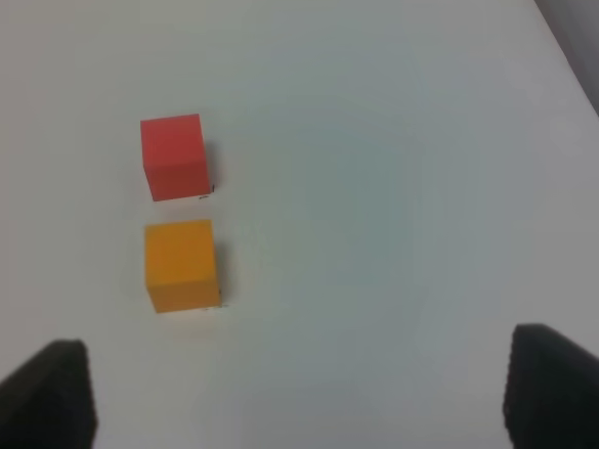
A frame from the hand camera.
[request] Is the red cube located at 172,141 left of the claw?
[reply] yep
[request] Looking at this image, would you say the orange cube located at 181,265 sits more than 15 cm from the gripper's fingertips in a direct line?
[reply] yep
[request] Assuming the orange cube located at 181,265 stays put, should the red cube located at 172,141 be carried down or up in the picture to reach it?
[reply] down
